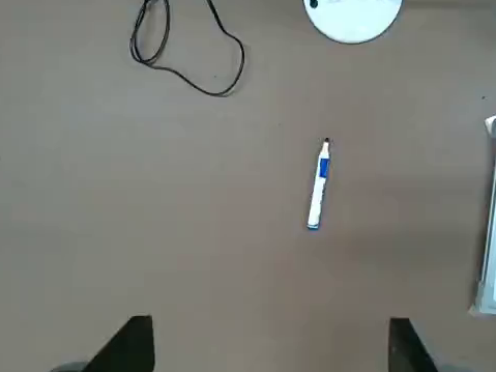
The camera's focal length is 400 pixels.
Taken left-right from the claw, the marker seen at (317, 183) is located 3.4 cm right.
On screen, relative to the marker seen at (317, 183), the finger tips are lower.
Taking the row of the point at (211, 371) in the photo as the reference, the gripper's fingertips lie above it.
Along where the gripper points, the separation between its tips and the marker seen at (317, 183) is 44.3 cm.
